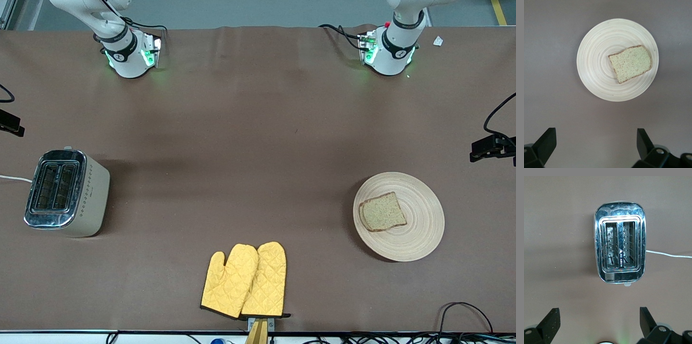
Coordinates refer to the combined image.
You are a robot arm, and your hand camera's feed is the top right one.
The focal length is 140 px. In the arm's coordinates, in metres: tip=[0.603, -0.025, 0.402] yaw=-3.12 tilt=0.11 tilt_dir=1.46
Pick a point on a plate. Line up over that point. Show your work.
Plate: at (596, 69)
Where the gripper would land: (604, 80)
Offset right in the image ≈ -0.027 m
Offset up in the image ≈ 0.046 m
Image right, in the arm's axes = (cos(yaw), sin(yaw)) = (cos(-3.12), sin(-3.12)) = (-1.000, -0.022)
Image up, in the arm's axes = (-sin(yaw), cos(yaw)) = (0.022, -1.000)
Move = offset right × image right + offset up × image up = -0.027 × (-1.000, -0.022) + 0.046 × (0.022, -1.000) = (0.028, -0.045) m
Goal = tip + move = (0.603, -0.025) + (0.028, -0.045) = (0.631, -0.070) m
Distance to move = √(0.028² + (-0.045)²) = 0.053 m
Lined up before the move (within 0.02 m)? 0.053 ≥ 0.02, so no
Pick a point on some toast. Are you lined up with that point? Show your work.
Toast: at (631, 63)
Where the gripper would land: (604, 80)
Offset right in the image ≈ 0.103 m
Offset up in the image ≈ 0.064 m
Image right, in the arm's axes = (cos(yaw), sin(yaw)) = (cos(-3.12), sin(-3.12)) = (-1.000, -0.022)
Image up, in the arm's axes = (-sin(yaw), cos(yaw)) = (0.022, -1.000)
Move = offset right × image right + offset up × image up = 0.103 × (-1.000, -0.022) + 0.064 × (0.022, -1.000) = (-0.102, -0.066) m
Goal = tip + move = (0.603, -0.025) + (-0.102, -0.066) = (0.501, -0.091) m
Distance to move = √((-0.102)² + (-0.066)²) = 0.121 m
Lined up (within 0.02 m)? 0.121 ≥ 0.02, so no
